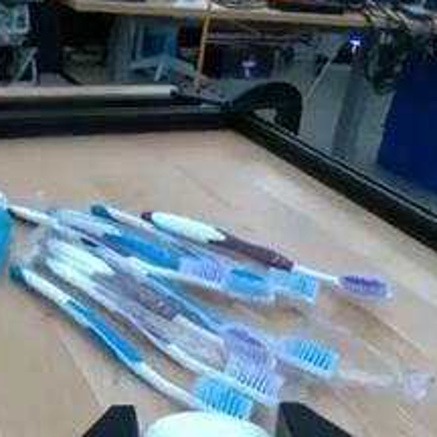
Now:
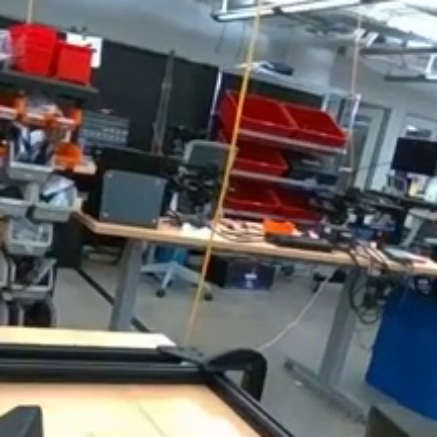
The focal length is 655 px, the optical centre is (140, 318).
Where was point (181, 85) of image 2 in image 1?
out of view
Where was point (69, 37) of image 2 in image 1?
out of view
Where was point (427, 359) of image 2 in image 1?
out of view
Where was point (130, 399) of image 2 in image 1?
[146, 147]
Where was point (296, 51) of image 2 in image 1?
out of view
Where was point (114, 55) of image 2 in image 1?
out of view
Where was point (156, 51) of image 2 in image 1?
out of view
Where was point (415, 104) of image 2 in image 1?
out of view
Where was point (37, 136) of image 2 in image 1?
out of view
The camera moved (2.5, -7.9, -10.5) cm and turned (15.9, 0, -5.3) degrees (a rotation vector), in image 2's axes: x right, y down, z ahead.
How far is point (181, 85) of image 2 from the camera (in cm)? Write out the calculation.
In image 1: out of view, so can't triangulate
Estimated depth ≈ 536.6 cm
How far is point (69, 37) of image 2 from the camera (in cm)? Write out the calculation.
In image 1: out of view, so can't triangulate
Estimated depth ≈ 222.6 cm
